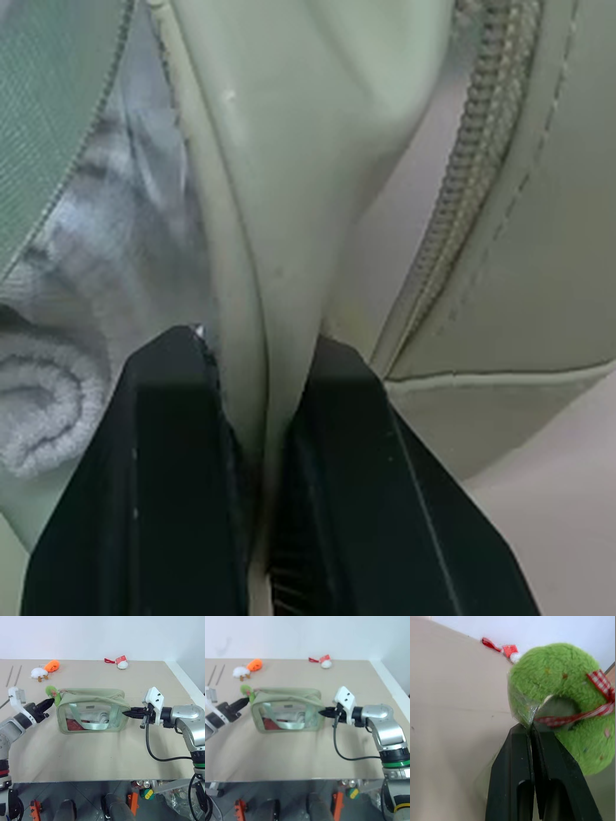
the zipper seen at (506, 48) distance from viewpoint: 9.1 cm
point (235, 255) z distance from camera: 7.3 cm
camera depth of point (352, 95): 7.9 cm
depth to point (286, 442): 7.8 cm
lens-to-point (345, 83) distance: 7.9 cm
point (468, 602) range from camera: 6.6 cm
